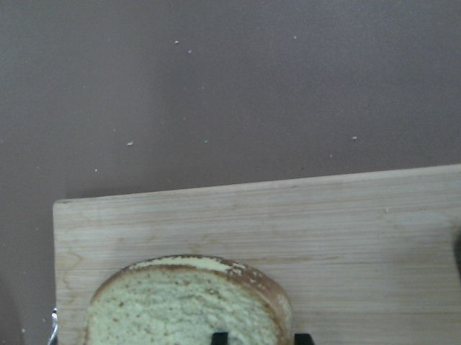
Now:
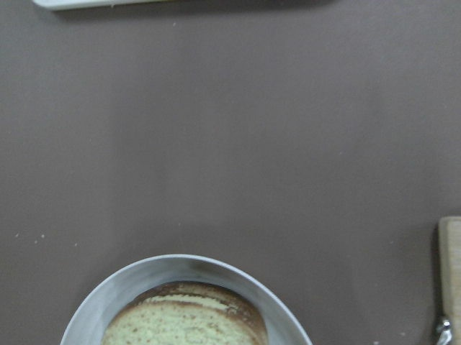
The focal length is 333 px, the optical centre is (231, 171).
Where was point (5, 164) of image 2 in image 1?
out of view
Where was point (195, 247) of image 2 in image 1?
out of view
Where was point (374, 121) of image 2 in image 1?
[26, 103]
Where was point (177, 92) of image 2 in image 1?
out of view
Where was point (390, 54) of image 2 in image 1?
[40, 33]
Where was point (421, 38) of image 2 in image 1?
[66, 14]
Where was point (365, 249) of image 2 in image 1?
[14, 234]
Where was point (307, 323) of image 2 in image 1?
out of view
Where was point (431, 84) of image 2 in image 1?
[72, 61]
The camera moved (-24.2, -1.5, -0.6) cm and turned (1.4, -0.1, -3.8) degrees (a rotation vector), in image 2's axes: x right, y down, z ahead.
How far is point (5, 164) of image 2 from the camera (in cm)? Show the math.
Match in image 1: out of view, so can't triangulate
Estimated depth ~ 31.5 cm
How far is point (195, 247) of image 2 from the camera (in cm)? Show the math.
Match in image 1: out of view, so can't triangulate
Estimated depth ~ 26.0 cm
